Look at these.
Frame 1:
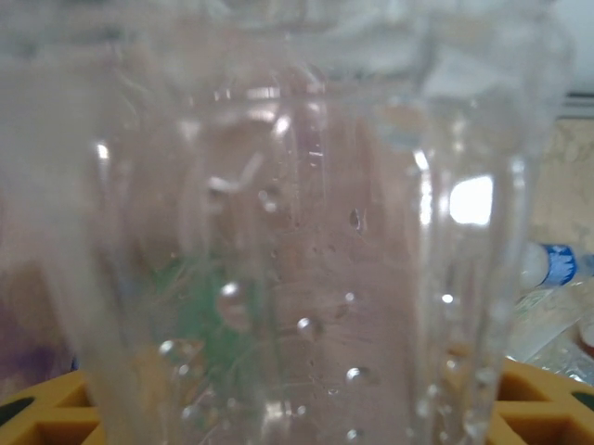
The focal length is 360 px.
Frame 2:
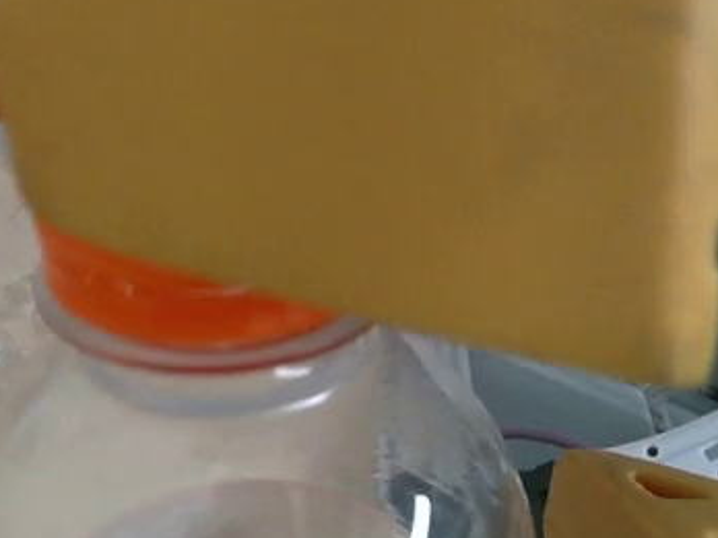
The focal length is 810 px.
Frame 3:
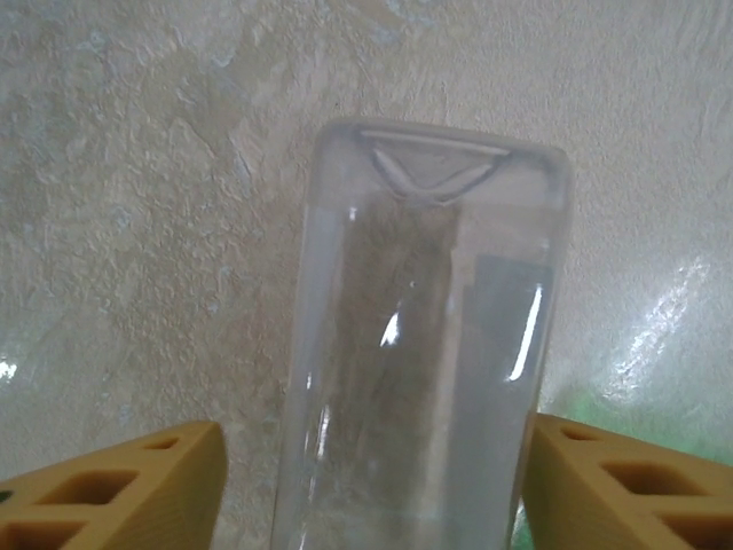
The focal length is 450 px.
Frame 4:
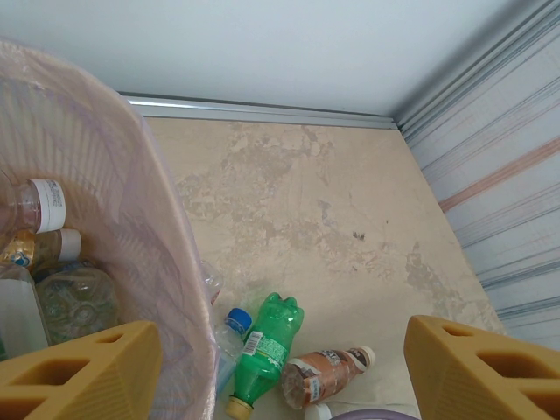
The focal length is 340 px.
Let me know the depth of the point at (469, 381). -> Roughly 6.4 cm.
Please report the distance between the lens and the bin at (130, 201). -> The camera is 20.6 cm from the bin at (130, 201).
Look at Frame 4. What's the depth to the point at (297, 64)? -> 71.1 cm, roughly.
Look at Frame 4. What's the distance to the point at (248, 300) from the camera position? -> Around 50.2 cm.
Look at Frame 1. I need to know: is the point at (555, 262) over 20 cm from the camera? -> Yes.
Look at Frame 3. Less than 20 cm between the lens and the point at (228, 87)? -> Yes.
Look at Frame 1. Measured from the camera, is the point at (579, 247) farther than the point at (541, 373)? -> Yes.
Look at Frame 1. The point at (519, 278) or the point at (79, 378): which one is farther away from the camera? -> The point at (519, 278) is more distant.
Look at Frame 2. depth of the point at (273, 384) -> That's 6.9 cm.
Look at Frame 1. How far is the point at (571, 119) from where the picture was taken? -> 60.5 cm, roughly.
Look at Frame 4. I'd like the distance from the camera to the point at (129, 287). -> Looks like 24.5 cm.
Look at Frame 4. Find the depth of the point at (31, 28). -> 47.9 cm.
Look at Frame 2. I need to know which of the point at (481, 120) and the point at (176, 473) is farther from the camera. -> The point at (176, 473) is deeper.
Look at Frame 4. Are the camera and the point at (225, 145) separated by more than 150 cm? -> No.
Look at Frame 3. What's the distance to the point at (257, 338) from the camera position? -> Approximately 13.1 cm.
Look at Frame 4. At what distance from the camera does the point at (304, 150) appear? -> Around 71.1 cm.
